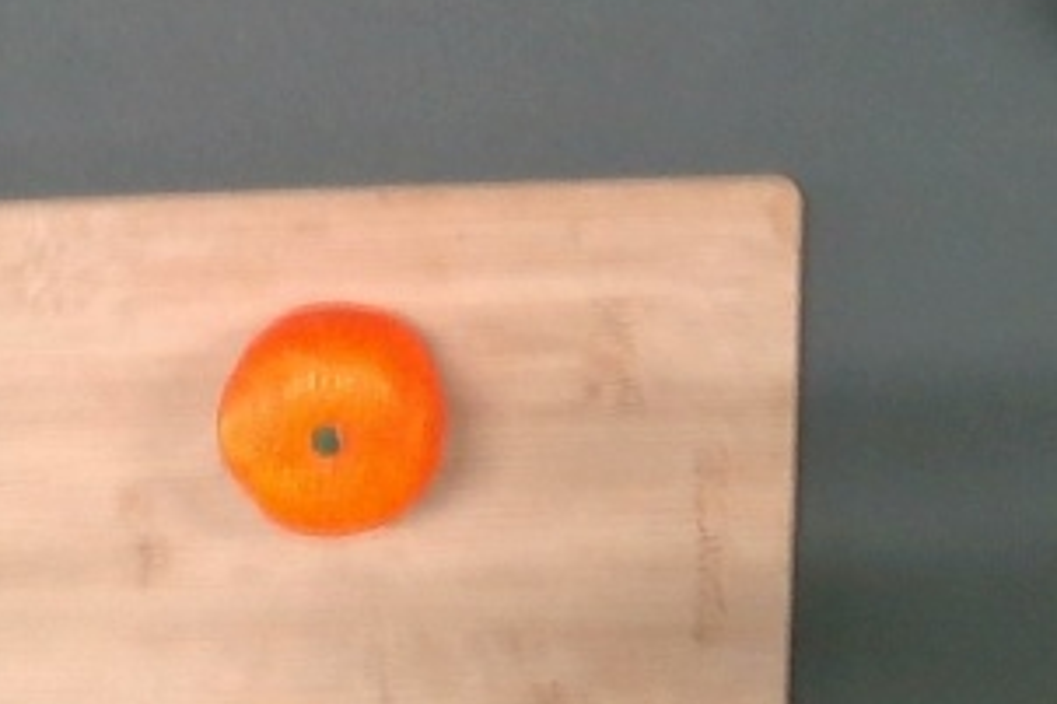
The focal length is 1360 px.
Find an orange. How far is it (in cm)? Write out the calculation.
Location: (330, 418)
Edge pixels: (332, 306), (332, 534)
Span in pixels = 534 - 306 = 228 px
Real span ≈ 6.7 cm
Depth = focal length · real span / span in pixels = 1360 · 6.7 / 228 = 40.0 cm
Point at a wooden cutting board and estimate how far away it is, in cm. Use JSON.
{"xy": [96, 667], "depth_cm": 46.7}
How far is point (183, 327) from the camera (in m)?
0.437
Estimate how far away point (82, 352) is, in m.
0.441
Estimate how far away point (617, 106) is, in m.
0.424
